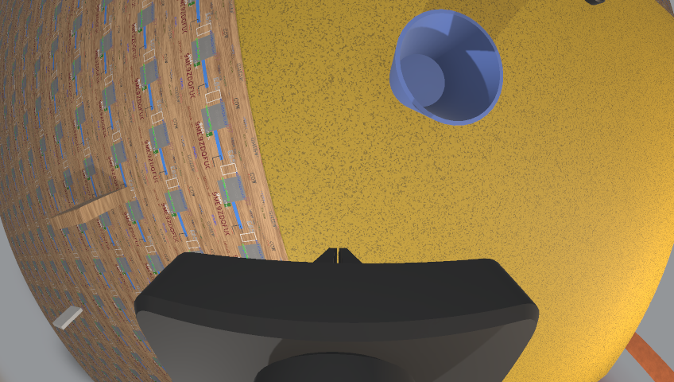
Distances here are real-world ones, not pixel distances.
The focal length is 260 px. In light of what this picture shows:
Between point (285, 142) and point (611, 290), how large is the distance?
721 millimetres

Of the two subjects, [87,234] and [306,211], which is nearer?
[306,211]

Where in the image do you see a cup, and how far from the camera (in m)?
(447, 68), 0.200 m

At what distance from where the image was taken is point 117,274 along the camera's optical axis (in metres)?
1.241

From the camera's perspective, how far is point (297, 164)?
23.7cm

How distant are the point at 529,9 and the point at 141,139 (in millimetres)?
1454

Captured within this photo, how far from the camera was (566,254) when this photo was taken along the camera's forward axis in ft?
0.892

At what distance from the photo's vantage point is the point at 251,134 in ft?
3.341

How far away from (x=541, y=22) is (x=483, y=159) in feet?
0.639

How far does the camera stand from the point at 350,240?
25.9 cm

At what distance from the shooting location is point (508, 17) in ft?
0.629

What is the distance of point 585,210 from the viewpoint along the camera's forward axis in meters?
0.253

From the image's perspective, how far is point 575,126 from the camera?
22.2 cm

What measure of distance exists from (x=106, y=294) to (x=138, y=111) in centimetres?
146.9

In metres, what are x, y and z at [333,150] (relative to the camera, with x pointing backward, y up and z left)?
(-0.234, 0.037, 0.003)

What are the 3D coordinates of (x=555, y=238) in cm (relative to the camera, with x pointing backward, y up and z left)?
(-26.3, -6.6, -30.5)

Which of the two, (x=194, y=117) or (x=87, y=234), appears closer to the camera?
(x=194, y=117)

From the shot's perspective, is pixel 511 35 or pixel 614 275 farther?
pixel 614 275
